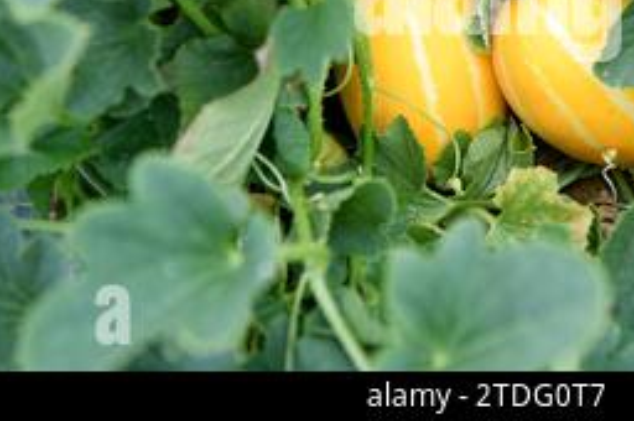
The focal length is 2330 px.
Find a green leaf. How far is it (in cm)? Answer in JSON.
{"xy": [157, 271], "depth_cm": 126.3}
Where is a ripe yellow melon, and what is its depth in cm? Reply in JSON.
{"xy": [424, 53], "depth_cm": 165.5}
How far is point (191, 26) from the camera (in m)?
1.517
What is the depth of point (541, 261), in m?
1.236
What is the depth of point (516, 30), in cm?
164.9
